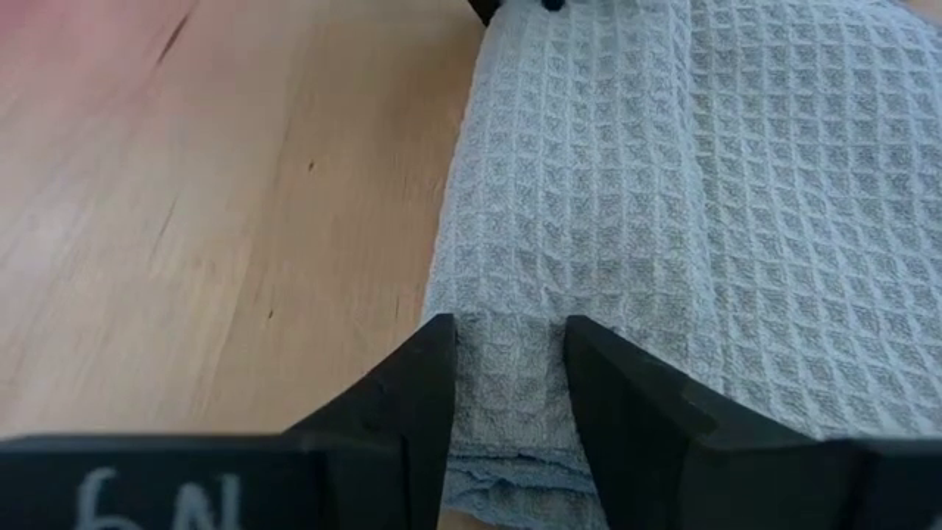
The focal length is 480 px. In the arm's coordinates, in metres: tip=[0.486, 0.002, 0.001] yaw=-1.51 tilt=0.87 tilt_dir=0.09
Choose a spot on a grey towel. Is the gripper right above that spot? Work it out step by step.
Grey towel: pixel (695, 193)
Going straight down, the gripper lands at: (517, 349)
Error right in the picture ≈ 0.051 m
Error up in the picture ≈ 0.044 m
Picture right, in the arm's axes = (cos(yaw), sin(yaw)) = (cos(-1.51), sin(-1.51)) = (0.061, -0.998)
Picture up, in the arm's axes = (-sin(yaw), cos(yaw)) = (0.998, 0.061)
Move = error right · picture right + error up · picture up = 0.051 · (0.061, -0.998) + 0.044 · (0.998, 0.061) = (0.047, -0.048) m
Target = tip + move = (0.486, 0.002) + (0.047, -0.048) = (0.533, -0.046) m
Length of the move = √(0.047² + (-0.048)²) = 0.067 m
Lined up (within 0.02 m)? 0.067 ≥ 0.02, so no
